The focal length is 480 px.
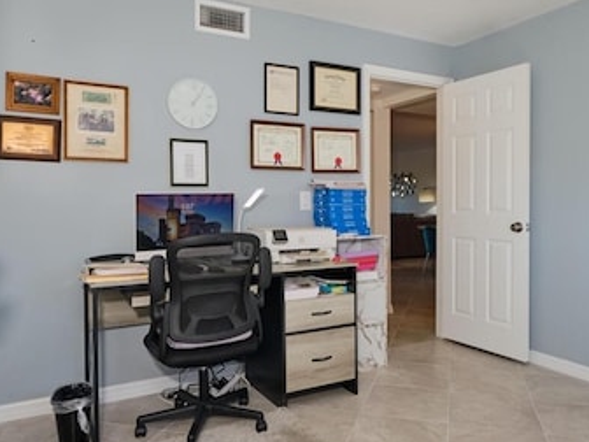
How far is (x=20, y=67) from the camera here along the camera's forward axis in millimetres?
2553

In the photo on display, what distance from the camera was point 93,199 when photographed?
2742 millimetres

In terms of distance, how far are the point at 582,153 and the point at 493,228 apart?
2.56ft

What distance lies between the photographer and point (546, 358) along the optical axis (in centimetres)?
328

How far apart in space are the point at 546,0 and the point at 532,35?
0.32m

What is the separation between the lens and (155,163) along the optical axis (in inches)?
113

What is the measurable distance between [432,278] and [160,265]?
18.3 ft

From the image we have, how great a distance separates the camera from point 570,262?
3128 mm

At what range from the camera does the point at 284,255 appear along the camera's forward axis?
2.91 m

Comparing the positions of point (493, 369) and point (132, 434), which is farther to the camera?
point (493, 369)

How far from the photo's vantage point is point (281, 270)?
8.78 feet

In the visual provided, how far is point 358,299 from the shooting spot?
326cm

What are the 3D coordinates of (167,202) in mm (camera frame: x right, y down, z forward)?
(-756, -119, 2894)

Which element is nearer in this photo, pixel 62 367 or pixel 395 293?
pixel 62 367

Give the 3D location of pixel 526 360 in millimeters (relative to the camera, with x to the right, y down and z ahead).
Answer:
(1625, 963, 3306)

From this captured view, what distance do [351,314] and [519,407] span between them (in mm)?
1053

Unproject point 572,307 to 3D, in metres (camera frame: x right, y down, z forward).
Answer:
(1.85, 0.57, 3.12)

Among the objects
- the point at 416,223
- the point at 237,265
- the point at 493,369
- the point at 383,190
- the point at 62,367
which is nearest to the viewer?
the point at 237,265

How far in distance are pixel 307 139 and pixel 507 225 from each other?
1.55 m

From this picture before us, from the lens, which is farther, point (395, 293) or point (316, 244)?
point (395, 293)

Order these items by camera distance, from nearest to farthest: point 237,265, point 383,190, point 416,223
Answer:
point 237,265
point 383,190
point 416,223

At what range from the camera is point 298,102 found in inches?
130

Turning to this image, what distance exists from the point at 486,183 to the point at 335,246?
4.25ft
